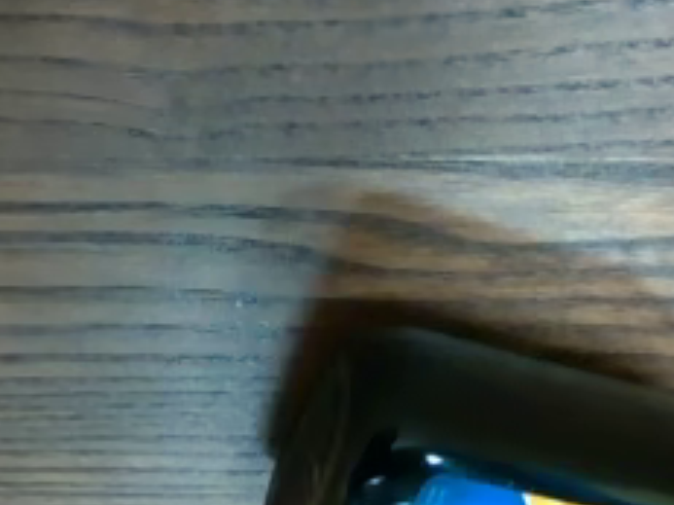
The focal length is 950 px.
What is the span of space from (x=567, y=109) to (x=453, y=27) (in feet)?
0.066

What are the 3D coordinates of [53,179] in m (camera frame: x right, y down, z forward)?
(-0.039, -0.010, 0.134)

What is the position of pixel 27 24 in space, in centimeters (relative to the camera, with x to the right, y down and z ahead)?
(-3.9, -2.8, 12.3)

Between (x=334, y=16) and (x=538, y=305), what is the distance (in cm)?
5.6

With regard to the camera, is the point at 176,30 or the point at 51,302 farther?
the point at 51,302

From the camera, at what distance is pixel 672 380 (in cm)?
15.9

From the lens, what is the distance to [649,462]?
0.448 feet

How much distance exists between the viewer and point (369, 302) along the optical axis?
14.7 cm

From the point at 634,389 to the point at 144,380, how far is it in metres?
0.079

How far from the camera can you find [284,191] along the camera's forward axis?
0.137m

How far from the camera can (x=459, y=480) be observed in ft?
0.416

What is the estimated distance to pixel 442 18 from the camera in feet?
0.411

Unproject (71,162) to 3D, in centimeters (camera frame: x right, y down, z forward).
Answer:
(-3.7, -1.2, 13.3)

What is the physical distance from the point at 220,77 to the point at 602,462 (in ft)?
0.248

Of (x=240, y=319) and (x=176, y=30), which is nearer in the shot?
(x=176, y=30)

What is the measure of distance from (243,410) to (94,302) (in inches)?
1.23

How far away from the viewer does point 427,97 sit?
13.1cm

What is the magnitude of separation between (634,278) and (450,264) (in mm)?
29

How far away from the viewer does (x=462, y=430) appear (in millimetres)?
129

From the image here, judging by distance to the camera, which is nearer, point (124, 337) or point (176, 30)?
point (176, 30)

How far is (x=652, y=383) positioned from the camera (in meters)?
0.159
